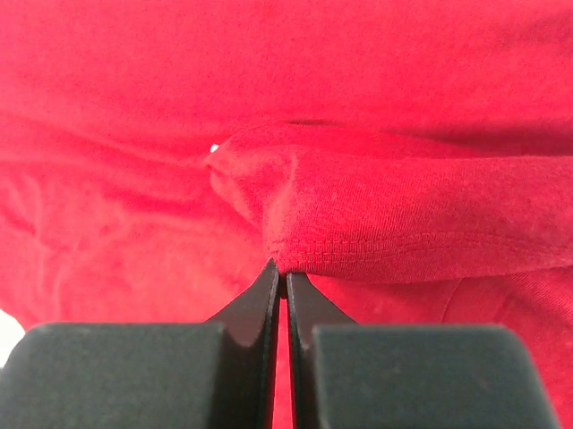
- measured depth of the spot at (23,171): 332 millimetres
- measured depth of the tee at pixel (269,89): 190 millimetres
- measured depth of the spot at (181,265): 250 millimetres
